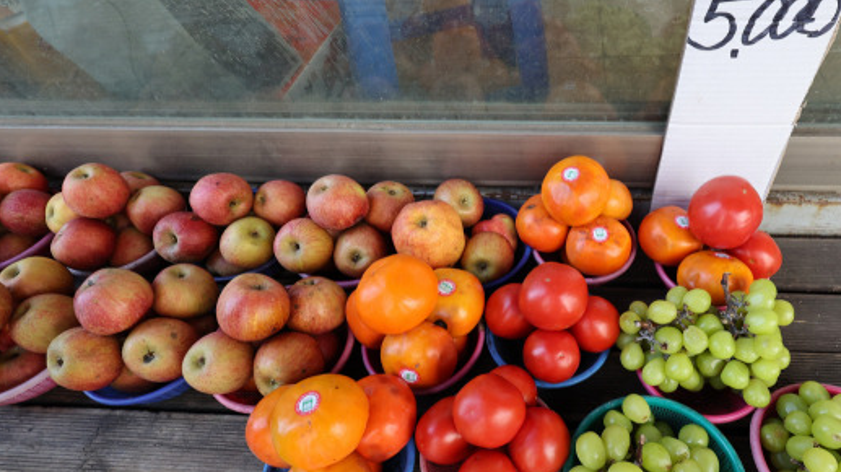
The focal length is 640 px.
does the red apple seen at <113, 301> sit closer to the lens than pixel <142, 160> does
Yes.
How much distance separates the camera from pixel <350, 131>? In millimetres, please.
That's 803 mm.
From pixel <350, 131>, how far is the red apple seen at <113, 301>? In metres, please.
That's roughly 0.325 m.
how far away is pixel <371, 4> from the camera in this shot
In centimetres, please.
The depth is 69.0 cm.
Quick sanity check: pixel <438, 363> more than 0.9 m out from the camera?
No.
